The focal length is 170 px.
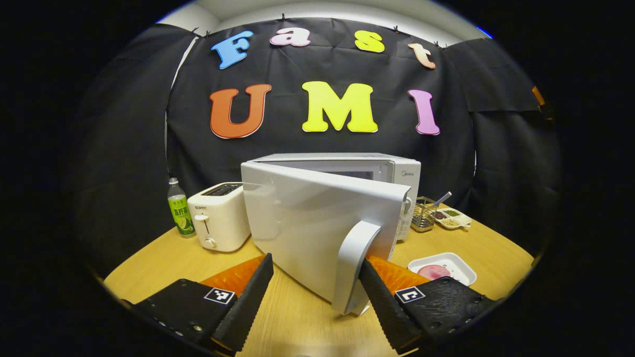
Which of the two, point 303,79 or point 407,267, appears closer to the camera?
point 407,267

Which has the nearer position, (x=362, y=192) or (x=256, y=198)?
(x=362, y=192)

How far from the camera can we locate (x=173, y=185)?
35.0 centimetres

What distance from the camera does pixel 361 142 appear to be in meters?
0.750

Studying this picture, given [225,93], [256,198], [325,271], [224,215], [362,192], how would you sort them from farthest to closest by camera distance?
[225,93], [224,215], [256,198], [325,271], [362,192]

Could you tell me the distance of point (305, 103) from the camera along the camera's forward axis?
0.706m

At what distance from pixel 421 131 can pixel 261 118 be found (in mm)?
789

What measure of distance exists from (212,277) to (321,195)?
13.2 cm

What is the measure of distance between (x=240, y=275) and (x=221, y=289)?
0.028 m

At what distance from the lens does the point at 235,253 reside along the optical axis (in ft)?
1.184

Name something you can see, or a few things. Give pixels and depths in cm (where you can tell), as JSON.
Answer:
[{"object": "utensil", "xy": [443, 199], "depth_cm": 40.9}, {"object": "green bottle", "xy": [180, 208], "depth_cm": 36.1}, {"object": "small condiment tray", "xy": [451, 217], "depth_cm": 47.1}, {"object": "wooden table", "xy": [298, 316]}, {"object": "white microwave", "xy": [398, 171], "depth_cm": 35.0}, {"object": "white toaster", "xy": [219, 216], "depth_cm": 33.1}]

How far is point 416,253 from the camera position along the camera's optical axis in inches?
13.41

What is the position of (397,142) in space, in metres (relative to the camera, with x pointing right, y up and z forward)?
(0.389, 0.203, 0.738)

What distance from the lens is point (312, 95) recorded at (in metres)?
0.703

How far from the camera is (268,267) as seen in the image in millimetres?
122

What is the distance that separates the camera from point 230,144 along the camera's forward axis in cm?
67.3

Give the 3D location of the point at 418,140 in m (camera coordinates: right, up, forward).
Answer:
(0.514, 0.223, 0.733)

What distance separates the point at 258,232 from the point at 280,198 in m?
0.155
